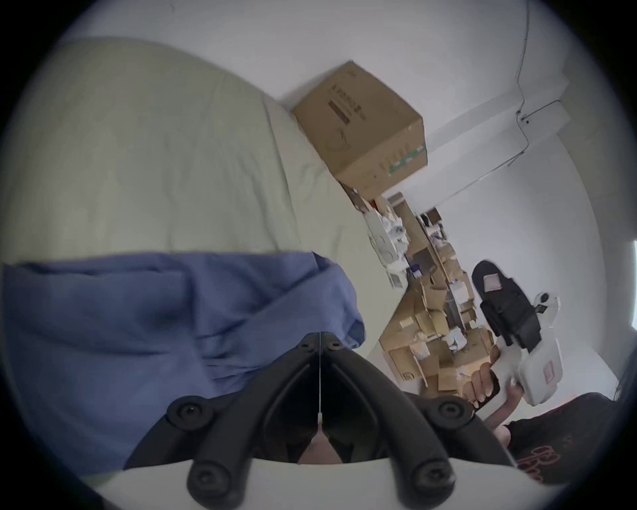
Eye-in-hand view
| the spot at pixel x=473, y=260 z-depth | 99.5 inches |
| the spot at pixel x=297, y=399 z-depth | 2.7 inches |
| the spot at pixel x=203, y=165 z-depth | 9.0 inches |
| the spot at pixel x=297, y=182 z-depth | 18.6 inches |
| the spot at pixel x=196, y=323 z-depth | 5.5 inches |
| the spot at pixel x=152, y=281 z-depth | 4.8 inches |
